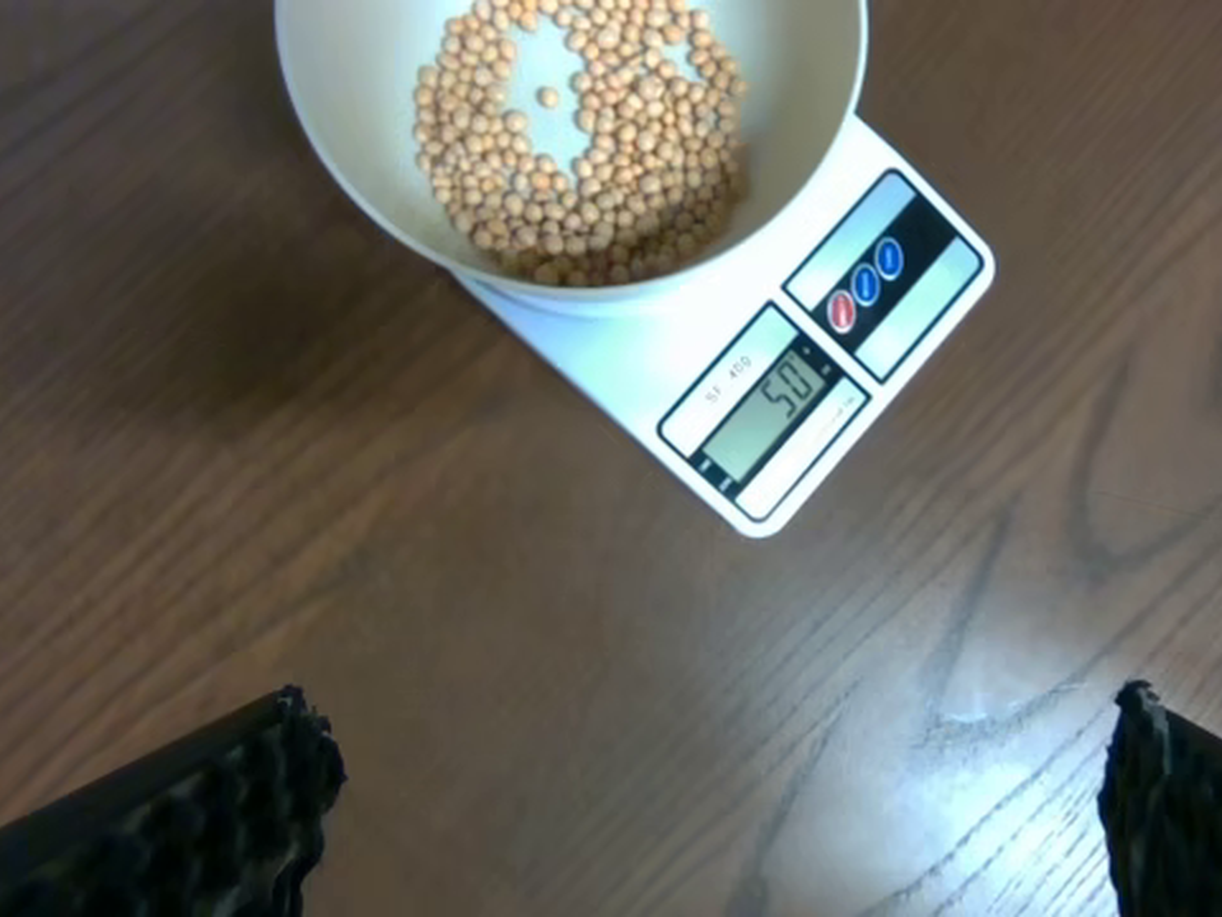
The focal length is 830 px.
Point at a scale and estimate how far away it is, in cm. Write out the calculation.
Pixel: (752, 378)
Opposite edges: (611, 415), (867, 128)
Apparent span = sqrt((867 - 611)^2 + (415 - 128)^2) = 385 px
Actual span ≈ 15.0 cm
Distance from the camera = focal length * actual span / apparent span = 830 * 15.0 / 385 = 32.3 cm
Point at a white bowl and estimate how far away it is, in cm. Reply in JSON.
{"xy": [355, 42], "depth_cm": 25.1}
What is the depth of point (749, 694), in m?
0.325
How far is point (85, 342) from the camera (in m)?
0.312
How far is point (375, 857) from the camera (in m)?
0.308
